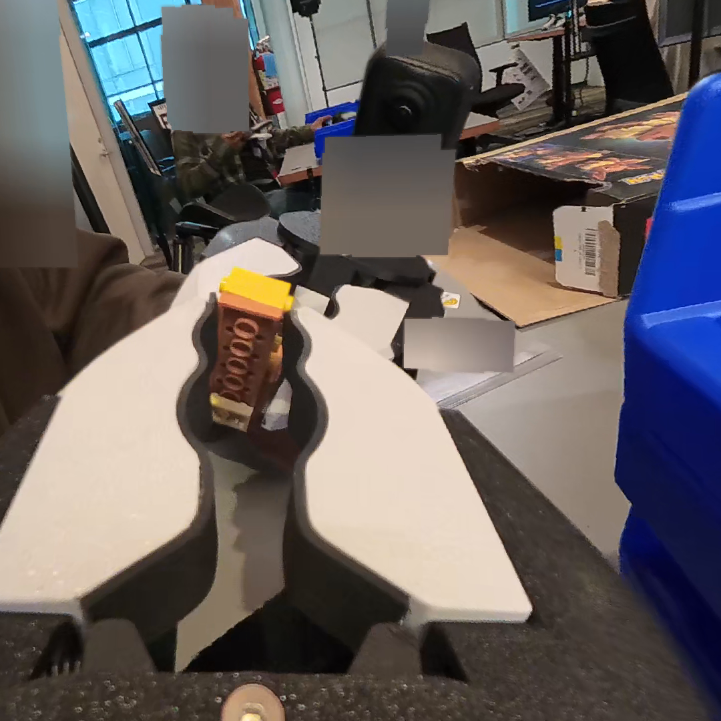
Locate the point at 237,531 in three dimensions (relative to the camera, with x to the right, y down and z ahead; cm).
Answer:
(-6.7, 9.1, 28.0)

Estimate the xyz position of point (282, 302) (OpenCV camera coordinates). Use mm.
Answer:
(-21, -15, 135)

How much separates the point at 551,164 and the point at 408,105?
0.325 metres

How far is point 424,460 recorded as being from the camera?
0.088 metres

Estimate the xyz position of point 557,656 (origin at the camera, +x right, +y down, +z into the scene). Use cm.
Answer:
(2.0, 3.3, 6.6)

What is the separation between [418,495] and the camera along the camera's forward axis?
8.2cm

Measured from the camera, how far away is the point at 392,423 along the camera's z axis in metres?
0.095

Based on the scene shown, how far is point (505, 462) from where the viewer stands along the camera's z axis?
91mm

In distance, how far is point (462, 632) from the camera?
0.217 feet

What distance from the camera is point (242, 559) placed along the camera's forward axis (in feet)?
0.865

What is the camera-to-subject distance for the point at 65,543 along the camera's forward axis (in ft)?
0.209

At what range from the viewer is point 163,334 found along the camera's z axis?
0.106m

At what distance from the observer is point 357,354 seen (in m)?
0.111
